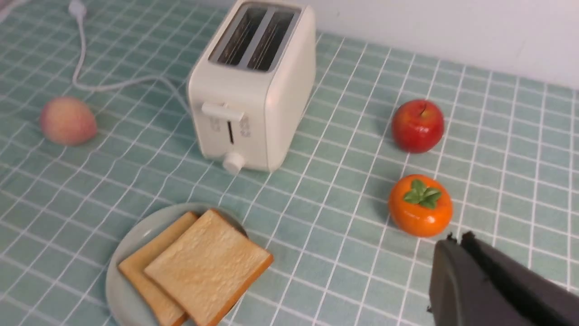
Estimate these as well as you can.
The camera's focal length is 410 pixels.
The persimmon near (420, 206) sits 540 mm from the camera.
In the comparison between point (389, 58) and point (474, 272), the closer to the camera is point (474, 272).
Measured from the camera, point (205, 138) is 599 mm away.
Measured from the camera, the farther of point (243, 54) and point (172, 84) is point (172, 84).
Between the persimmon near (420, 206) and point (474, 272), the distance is 466 mm.
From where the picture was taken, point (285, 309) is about 520 mm away.
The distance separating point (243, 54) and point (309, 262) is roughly 301 mm.
